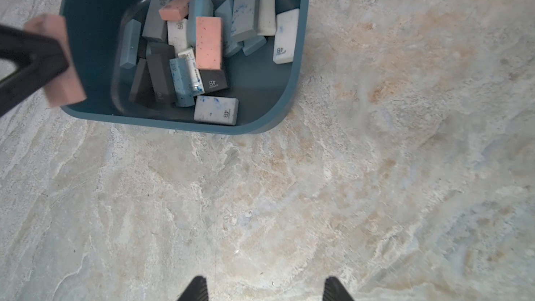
To be level with the blue eraser @ (131, 31), the gripper must still advance 22.1 cm.
Getting the TCP in line with the grey speckled eraser @ (245, 10) takes 2.3 cm left and 9.6 cm up.
The TCP, moving up or down in the tool frame to center on the blue eraser @ (131, 31), needs to go 7.8 cm up.
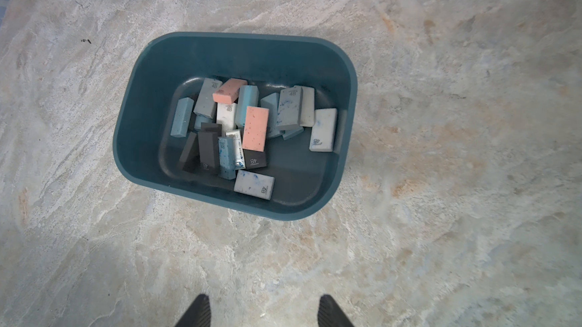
To be level with the blue eraser @ (185, 104), the gripper must still advance 21.9 cm.
Getting the TCP in line with the dark grey eraser @ (208, 137) takes 6.7 cm left and 1.5 cm up.
The TCP, moving up or down in the tool frame to center on the blue eraser @ (185, 104), needs to go 4.3 cm up.
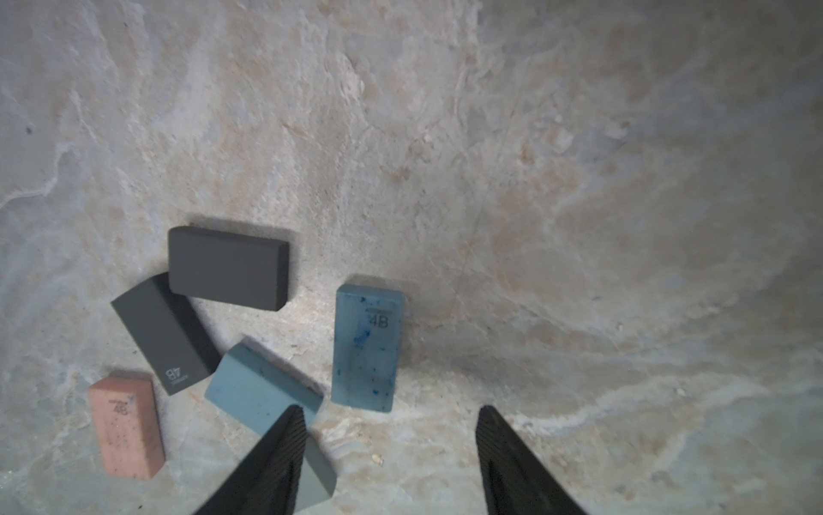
To be level with the grey eraser @ (224, 267), the gripper must still advance 3.3 cm.
Getting the TCP in line with the pale blue eraser @ (370, 308) takes 0.9 cm left and 2.6 cm up.
The TCP, moving up or down in the tool frame to center on the grey eraser @ (224, 267), needs to go 3.6 cm up.
